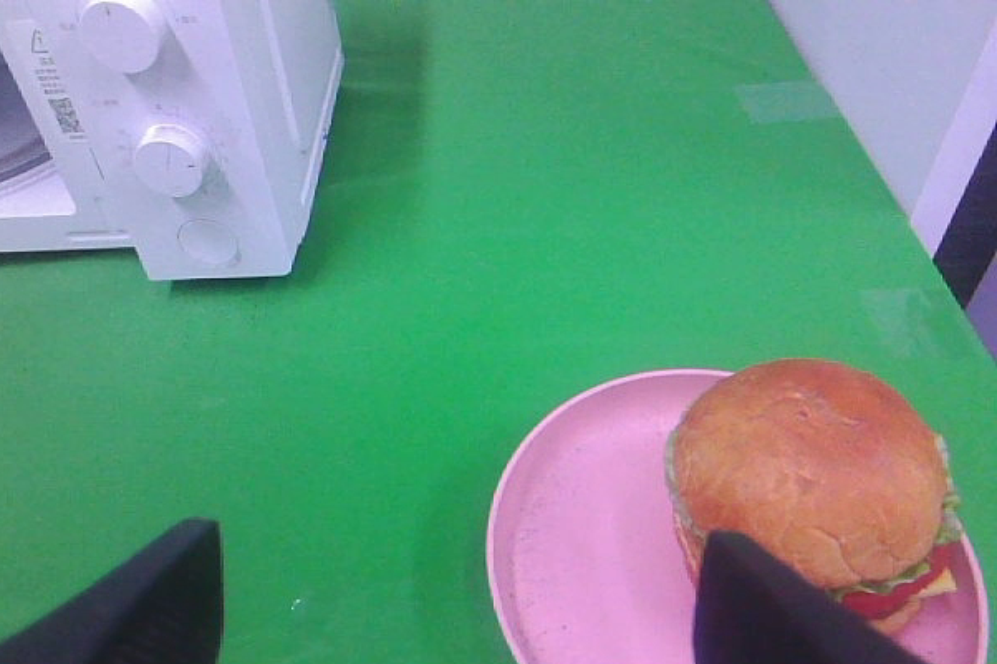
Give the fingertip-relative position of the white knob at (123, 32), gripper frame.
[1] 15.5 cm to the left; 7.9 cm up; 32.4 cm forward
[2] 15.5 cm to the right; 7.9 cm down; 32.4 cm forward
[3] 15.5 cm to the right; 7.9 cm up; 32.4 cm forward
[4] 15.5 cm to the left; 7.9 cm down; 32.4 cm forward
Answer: 1
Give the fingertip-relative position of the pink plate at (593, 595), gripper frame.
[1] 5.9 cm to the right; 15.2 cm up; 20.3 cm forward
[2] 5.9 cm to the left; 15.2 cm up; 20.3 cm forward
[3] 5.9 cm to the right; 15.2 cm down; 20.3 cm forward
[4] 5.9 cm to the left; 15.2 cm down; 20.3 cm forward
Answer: 3
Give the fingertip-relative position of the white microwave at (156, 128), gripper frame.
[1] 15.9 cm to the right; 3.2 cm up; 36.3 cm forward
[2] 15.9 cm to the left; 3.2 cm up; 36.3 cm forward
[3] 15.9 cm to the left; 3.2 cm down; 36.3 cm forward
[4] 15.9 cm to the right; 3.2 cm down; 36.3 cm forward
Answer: 2
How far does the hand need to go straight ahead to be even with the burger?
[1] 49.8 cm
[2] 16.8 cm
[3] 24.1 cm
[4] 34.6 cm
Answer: 2
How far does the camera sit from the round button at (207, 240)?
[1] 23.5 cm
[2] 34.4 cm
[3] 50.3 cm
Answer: 3
